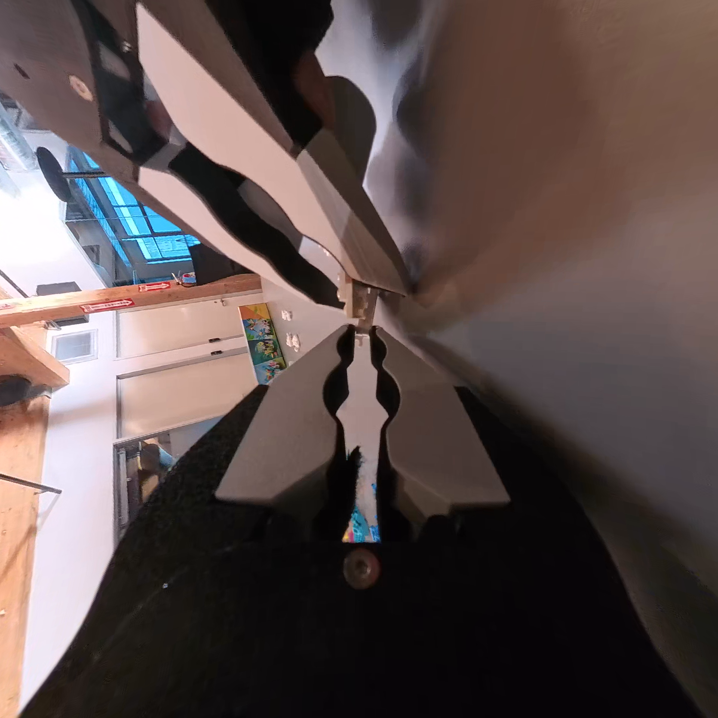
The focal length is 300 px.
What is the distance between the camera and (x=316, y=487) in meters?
0.069

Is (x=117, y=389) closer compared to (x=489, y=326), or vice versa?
(x=489, y=326)

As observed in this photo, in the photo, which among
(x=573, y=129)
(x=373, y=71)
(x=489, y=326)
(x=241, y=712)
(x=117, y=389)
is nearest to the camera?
(x=241, y=712)

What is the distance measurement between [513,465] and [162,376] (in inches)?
196.60

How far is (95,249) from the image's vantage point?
14.376 ft

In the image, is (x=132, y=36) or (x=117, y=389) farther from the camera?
(x=117, y=389)

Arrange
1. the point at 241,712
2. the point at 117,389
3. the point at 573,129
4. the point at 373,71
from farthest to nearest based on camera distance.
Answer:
the point at 117,389, the point at 373,71, the point at 573,129, the point at 241,712

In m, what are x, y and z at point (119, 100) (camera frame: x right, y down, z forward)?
(-0.075, -0.080, 0.094)

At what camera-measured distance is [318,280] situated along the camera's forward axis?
0.474ft

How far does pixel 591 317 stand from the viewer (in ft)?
0.214

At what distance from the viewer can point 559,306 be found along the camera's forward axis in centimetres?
7.1

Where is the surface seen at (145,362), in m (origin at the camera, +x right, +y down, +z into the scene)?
(-2.989, 0.045, 4.221)

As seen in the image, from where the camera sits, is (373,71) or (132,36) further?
(373,71)

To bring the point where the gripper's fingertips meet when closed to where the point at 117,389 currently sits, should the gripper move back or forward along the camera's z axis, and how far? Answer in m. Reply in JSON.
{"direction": "forward", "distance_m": 3.797}

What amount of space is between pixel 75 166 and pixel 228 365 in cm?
377.9

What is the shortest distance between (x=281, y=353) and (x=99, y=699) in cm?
60.3

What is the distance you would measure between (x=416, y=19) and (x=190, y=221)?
0.105 meters

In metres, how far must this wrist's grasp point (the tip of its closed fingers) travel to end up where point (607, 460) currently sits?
0.108

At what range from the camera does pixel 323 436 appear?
78 mm

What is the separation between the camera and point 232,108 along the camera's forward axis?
0.075 metres

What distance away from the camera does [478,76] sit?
7.7cm

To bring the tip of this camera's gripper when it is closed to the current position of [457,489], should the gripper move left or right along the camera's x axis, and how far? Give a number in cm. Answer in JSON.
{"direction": "right", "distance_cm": 2.1}

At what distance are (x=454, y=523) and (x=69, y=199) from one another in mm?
4030

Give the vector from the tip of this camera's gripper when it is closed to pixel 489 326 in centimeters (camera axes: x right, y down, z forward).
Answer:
(4.0, 0.5, -6.0)

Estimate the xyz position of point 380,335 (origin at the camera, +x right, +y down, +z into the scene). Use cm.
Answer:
(0.9, -1.0, 12.2)

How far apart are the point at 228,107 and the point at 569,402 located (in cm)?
11.2

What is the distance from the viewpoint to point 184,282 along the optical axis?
334.5 centimetres
